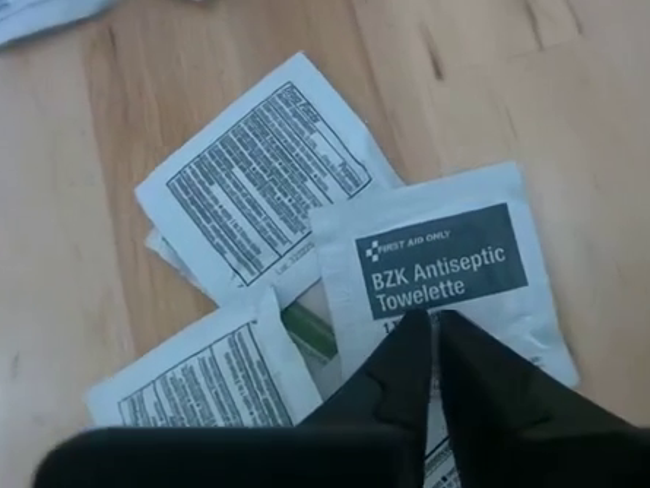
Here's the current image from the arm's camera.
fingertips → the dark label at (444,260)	16 mm
